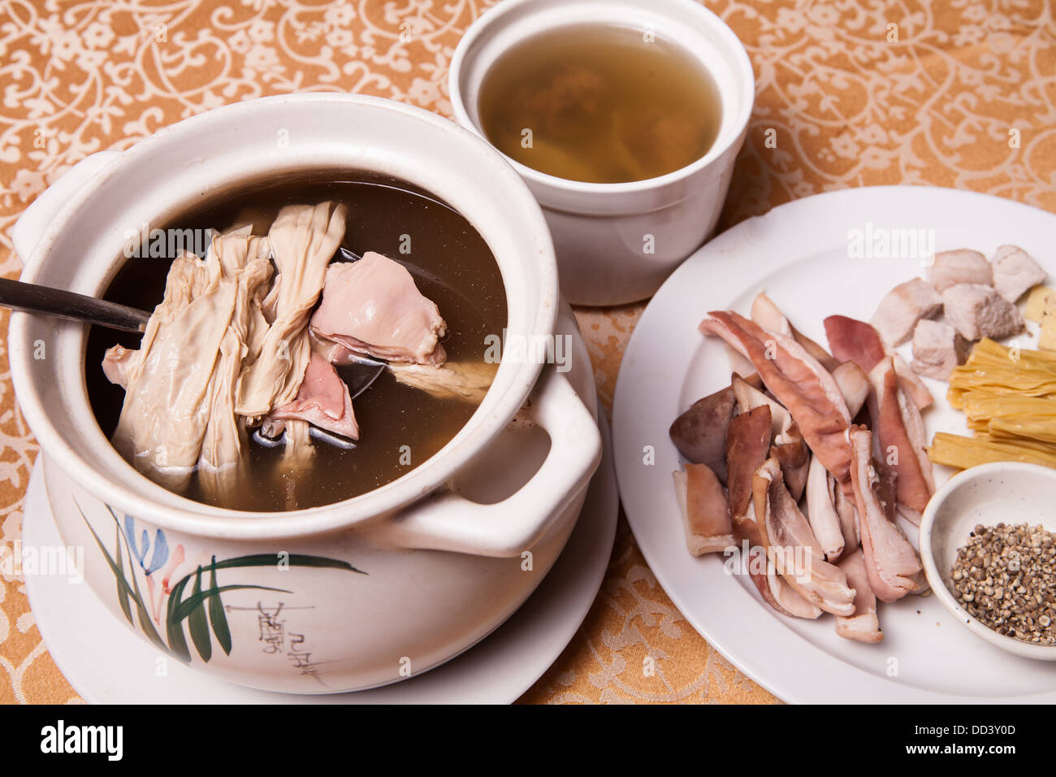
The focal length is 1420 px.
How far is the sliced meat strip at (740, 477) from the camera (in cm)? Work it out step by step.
Edges: (741, 413), (792, 616)
Actual size ~ 9.4 cm
Size in pixels = sqrt((792 - 741)**2 + (616 - 413)**2) = 209 px
Distance = focal length * actual size / size in pixels = 1420 * 9.4 / 209 = 63.9 cm
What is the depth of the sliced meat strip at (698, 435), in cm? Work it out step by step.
Edges: (731, 387), (721, 482)
Actual size ~ 4.4 cm
Size in pixels = sqrt((731 - 721)**2 + (482 - 387)**2) = 96 px
Distance = focal length * actual size / size in pixels = 1420 * 4.4 / 96 = 65.1 cm
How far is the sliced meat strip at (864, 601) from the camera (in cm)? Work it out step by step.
Edges: (858, 549), (874, 643)
Actual size ~ 4.2 cm
Size in pixels = sqrt((874 - 858)**2 + (643 - 549)**2) = 95 px
Distance = focal length * actual size / size in pixels = 1420 * 4.2 / 95 = 62.8 cm
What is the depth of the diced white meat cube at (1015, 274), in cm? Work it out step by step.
Edges: (999, 246), (1038, 285)
Actual size ~ 2.7 cm
Size in pixels = sqrt((1038 - 999)**2 + (285 - 246)**2) = 55 px
Distance = focal length * actual size / size in pixels = 1420 * 2.7 / 55 = 69.7 cm
